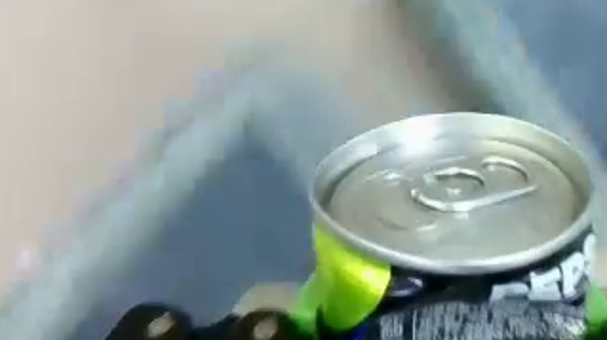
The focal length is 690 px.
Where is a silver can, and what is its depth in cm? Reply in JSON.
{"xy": [451, 192], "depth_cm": 12.3}
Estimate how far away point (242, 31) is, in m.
0.38
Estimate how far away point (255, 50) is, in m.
0.38
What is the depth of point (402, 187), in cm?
12.5
